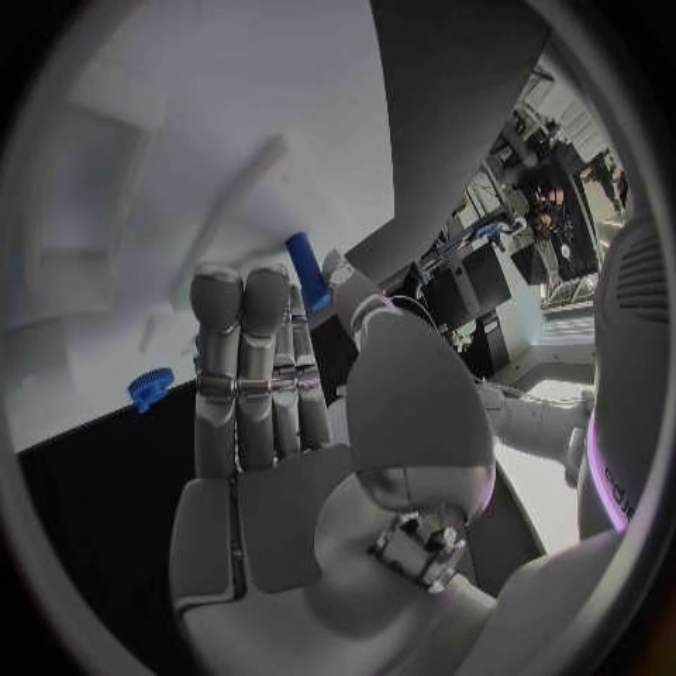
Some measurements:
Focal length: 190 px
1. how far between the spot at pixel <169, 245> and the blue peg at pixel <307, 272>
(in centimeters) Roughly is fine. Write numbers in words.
eight centimetres
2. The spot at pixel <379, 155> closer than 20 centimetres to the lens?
yes
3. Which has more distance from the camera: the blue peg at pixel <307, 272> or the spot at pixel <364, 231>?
the spot at pixel <364, 231>
